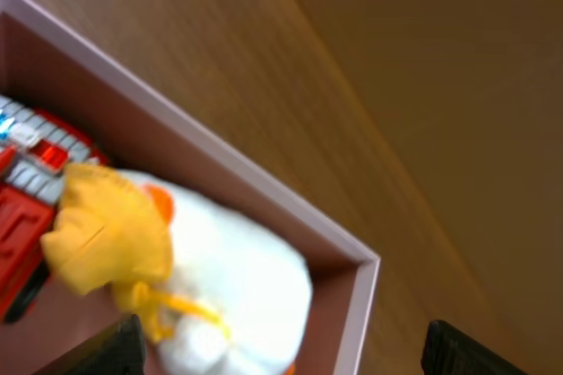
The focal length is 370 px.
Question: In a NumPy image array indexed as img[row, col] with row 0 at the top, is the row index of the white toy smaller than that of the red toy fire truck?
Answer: no

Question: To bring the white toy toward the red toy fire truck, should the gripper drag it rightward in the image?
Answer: no

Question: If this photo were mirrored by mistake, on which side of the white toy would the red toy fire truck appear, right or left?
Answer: right

